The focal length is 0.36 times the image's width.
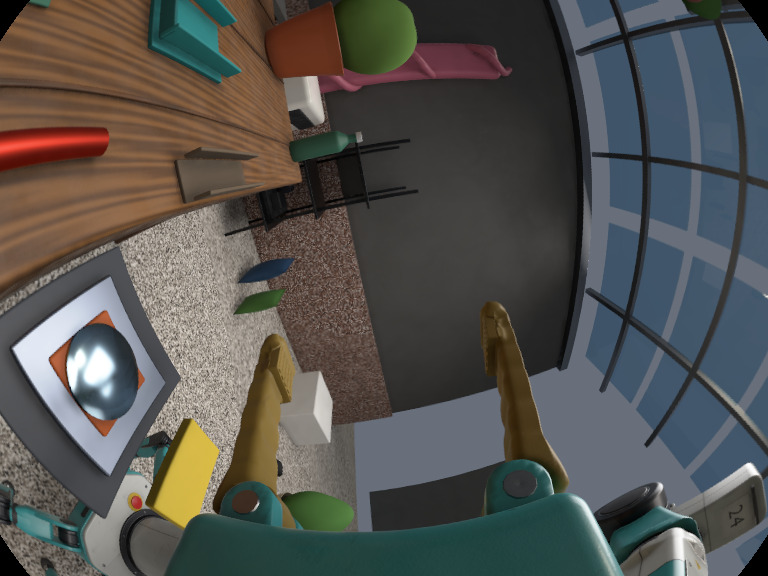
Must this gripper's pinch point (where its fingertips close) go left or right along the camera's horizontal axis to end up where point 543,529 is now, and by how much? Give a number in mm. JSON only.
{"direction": "right", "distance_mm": 31}

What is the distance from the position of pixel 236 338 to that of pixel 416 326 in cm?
182.9

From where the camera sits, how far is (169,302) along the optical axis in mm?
1092

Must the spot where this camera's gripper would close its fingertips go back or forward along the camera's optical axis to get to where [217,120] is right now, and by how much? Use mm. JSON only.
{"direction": "forward", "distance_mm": 116}

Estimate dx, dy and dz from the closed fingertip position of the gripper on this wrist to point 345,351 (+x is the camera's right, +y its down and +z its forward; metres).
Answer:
(-0.414, 0.650, 2.718)

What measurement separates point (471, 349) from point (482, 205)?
66.07 inches

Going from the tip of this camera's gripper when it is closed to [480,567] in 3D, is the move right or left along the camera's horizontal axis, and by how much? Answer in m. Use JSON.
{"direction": "right", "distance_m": 0.018}

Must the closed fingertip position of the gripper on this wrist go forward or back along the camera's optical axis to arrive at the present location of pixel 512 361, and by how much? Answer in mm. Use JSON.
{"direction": "back", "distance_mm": 64}

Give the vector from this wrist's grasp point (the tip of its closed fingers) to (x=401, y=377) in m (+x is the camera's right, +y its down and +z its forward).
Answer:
(0.211, 1.045, 3.022)

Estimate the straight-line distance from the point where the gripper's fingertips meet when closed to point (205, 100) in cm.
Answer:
38.9

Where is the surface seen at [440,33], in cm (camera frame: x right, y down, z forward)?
(52.0, -234.1, 172.5)

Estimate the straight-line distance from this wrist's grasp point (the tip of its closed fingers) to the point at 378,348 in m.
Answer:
2.884

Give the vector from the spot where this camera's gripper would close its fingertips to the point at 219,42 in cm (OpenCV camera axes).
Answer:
(-27.4, -44.3, 9.4)

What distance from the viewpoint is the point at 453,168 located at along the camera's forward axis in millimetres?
2287

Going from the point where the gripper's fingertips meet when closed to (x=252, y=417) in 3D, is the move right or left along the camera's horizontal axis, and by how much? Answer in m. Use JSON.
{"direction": "left", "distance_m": 0.055}

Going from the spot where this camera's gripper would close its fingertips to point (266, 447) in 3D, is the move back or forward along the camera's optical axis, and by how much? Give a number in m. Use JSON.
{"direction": "back", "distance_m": 0.083}

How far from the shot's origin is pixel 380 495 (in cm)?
460.4

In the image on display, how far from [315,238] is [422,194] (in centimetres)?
103.8

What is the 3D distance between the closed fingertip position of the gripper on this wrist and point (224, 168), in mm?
329

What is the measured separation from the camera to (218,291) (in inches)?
63.07
